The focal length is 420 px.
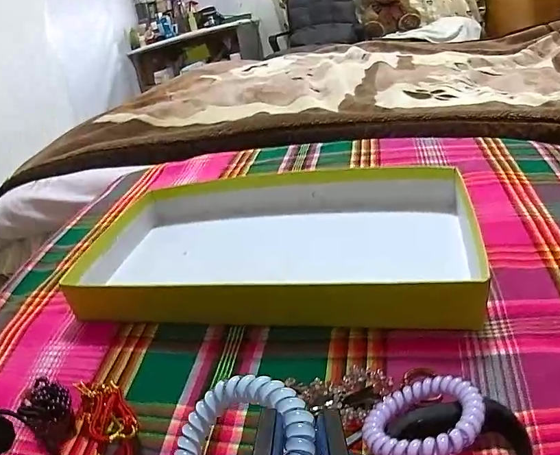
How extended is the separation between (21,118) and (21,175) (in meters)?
1.058

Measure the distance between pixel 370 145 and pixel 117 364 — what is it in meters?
0.354

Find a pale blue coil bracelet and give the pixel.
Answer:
(292, 447)

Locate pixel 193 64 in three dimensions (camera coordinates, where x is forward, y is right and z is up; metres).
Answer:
(2.535, -0.545, 1.066)

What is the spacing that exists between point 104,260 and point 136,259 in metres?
0.029

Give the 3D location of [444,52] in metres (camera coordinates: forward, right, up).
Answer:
(1.524, 0.642, 0.741)

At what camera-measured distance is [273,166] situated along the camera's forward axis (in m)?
0.463

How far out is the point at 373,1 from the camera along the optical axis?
225.9 centimetres

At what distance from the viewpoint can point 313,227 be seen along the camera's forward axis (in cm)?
32.8

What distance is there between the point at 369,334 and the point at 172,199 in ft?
0.790

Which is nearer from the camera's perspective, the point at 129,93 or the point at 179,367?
the point at 179,367

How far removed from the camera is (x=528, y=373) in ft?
0.570

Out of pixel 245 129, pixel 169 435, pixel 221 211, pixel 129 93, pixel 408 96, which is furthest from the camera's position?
pixel 129 93

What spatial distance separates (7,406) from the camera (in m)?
0.219

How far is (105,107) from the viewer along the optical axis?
7.137 ft

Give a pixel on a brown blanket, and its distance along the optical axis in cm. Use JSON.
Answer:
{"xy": [436, 97], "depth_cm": 90.7}

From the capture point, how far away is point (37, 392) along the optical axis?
0.635 ft

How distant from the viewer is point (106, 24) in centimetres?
215.8

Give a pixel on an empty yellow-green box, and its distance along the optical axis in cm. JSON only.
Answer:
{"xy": [278, 303], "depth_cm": 22.7}

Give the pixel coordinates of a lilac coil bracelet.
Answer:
(425, 429)
